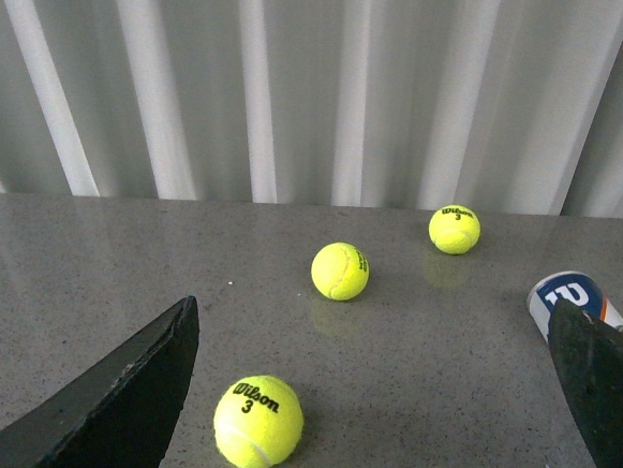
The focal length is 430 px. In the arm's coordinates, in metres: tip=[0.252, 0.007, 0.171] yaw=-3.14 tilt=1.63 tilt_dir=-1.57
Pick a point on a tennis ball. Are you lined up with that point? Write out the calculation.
Tennis ball: at (258, 414)
Spot straight below the gripper: below the image
Gap right in the image ≈ -0.056 m
Gap up in the image ≈ 0.135 m
Image right, in the arm's axes = (cos(yaw), sin(yaw)) = (cos(-3.14), sin(-3.14)) = (-1.000, -0.002)
Image up, in the arm's axes = (-sin(yaw), cos(yaw)) = (0.002, -1.000)
Move = gap right * image right + gap up * image up = -0.056 * (-1.000, -0.002) + 0.135 * (0.002, -1.000) = (0.056, -0.135) m
New position = tip + move = (0.252, 0.007) + (0.056, -0.135) = (0.308, -0.128) m
Distance to move = sqrt(0.056^2 + (-0.135)^2) = 0.146 m
Lined up (within 0.02 m)? 0.146 >= 0.02, so no
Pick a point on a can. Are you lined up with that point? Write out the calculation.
Can: at (573, 286)
Spot straight below the gripper: below the image
Gap right in the image ≈ 0.215 m
Gap up in the image ≈ 0.240 m
Image right, in the arm's axes = (cos(yaw), sin(yaw)) = (cos(-3.14), sin(-3.14)) = (-1.000, -0.002)
Image up, in the arm's axes = (-sin(yaw), cos(yaw)) = (0.002, -1.000)
Move = gap right * image right + gap up * image up = 0.215 * (-1.000, -0.002) + 0.240 * (0.002, -1.000) = (-0.215, -0.240) m
New position = tip + move = (0.252, 0.007) + (-0.215, -0.240) = (0.037, -0.233) m
Distance to move = sqrt((-0.215)^2 + (-0.240)^2) = 0.322 m
Lined up (within 0.02 m)? 0.322 >= 0.02, so no
